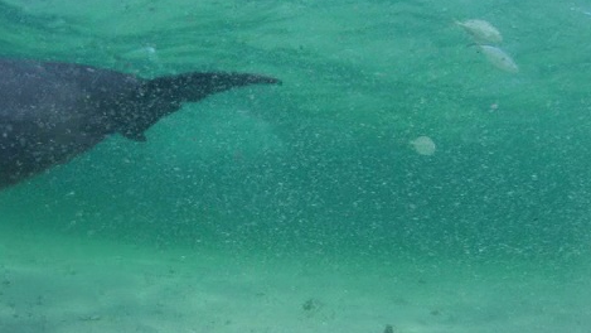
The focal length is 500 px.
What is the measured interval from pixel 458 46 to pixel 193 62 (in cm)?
1001

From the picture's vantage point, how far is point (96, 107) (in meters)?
5.76

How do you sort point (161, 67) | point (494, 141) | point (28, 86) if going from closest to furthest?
point (28, 86) → point (161, 67) → point (494, 141)

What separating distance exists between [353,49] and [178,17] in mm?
6444

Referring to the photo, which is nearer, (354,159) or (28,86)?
(28,86)

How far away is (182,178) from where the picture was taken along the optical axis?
57836 mm

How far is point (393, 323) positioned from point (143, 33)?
1245 centimetres

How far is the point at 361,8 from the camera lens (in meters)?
15.0

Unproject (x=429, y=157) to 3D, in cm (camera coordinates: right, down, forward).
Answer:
(1046, -78, 4000)

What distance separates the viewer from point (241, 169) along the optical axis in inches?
1986

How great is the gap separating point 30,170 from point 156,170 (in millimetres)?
46164

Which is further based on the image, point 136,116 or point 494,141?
point 494,141

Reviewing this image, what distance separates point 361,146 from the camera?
3579 centimetres

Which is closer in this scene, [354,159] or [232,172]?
[354,159]

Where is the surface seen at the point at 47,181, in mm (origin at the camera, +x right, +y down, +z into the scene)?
(-25907, 1524, 49927)

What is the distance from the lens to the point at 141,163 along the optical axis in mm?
45587

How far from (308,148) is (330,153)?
2.32 meters

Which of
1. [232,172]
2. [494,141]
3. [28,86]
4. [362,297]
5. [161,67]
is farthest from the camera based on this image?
[232,172]

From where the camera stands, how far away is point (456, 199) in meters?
77.4

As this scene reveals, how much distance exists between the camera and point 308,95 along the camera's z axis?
78.7 ft

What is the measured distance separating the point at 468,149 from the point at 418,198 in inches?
1538

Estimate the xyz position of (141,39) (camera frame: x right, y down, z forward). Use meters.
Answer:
(-5.59, -4.61, 17.49)

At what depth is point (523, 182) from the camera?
49736 mm
